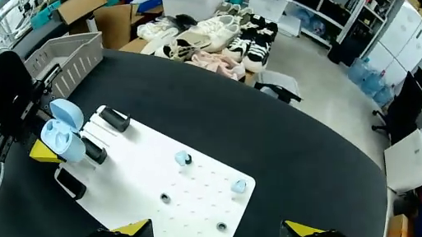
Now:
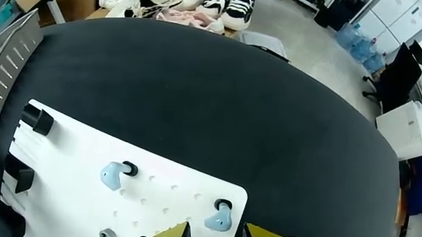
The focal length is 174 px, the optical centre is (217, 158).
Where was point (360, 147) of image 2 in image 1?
[344, 163]
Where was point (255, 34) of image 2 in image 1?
[272, 73]
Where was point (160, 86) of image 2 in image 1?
[205, 115]
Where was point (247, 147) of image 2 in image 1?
[256, 156]
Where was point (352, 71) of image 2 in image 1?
[363, 106]
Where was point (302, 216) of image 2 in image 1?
[292, 204]
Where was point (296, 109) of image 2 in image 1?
[291, 135]
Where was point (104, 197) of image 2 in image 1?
[166, 174]
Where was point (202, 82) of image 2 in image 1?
[231, 115]
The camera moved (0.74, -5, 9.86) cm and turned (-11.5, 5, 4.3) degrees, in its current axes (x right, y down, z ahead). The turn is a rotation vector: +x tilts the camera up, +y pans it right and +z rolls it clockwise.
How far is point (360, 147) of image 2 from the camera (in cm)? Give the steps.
Same point in image 1: (344, 163)
Lens distortion: too large to triangulate
Depth ≈ 20.0 cm
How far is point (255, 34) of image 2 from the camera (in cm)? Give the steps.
Same point in image 1: (272, 73)
Lens distortion: too large to triangulate
Depth ≈ 118.2 cm
